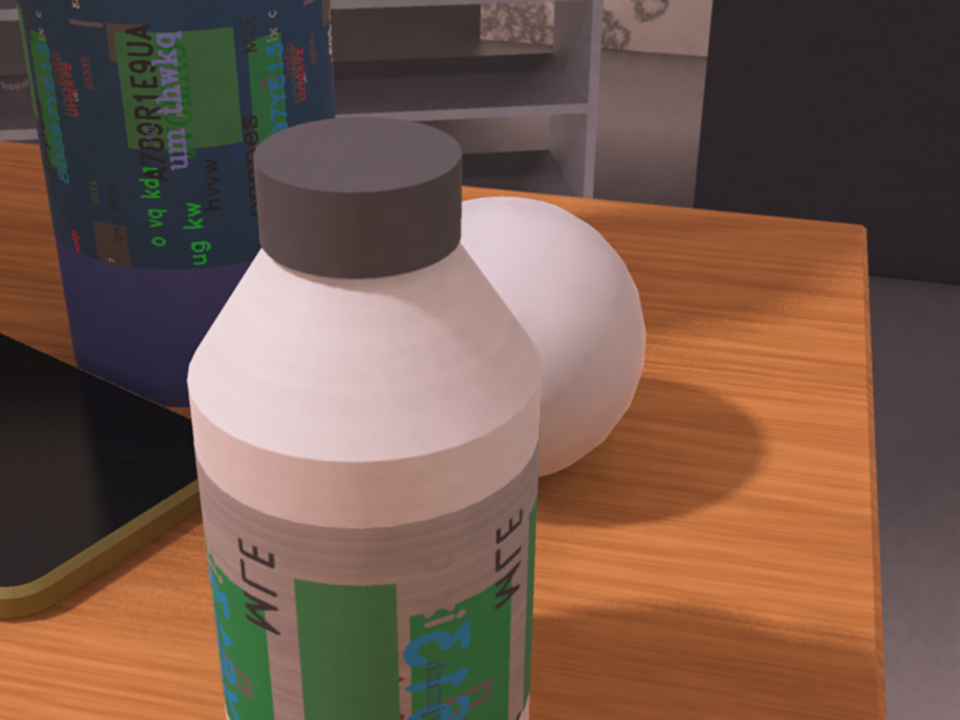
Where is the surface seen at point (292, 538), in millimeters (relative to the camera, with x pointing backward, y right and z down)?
(-196, -27, 26)

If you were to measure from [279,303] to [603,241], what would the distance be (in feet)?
0.416

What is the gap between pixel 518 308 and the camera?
0.283 meters

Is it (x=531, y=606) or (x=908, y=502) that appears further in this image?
(x=908, y=502)

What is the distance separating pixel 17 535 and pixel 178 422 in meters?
0.052

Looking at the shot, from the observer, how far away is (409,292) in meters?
0.191

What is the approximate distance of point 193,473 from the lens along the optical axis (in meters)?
0.310

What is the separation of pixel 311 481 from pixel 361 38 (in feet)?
8.927

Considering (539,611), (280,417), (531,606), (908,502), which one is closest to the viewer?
(280,417)

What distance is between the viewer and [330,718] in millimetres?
213

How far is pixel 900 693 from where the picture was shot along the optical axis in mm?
1150

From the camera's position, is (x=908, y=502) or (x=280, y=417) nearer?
(x=280, y=417)

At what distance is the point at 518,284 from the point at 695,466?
0.076 m

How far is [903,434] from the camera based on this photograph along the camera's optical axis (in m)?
1.505

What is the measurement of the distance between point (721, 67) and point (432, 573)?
5.392ft

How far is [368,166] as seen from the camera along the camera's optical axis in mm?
190

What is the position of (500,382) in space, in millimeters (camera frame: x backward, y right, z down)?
(-198, 3, 3)

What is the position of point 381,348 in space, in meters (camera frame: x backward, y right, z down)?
(-0.189, -0.014, -0.002)

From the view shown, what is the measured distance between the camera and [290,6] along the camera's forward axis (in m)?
0.315

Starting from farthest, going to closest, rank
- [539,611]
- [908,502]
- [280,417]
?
[908,502] > [539,611] > [280,417]

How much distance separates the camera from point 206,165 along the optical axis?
1.047 ft

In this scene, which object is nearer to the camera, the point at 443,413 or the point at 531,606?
the point at 443,413

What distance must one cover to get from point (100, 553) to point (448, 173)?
142 mm
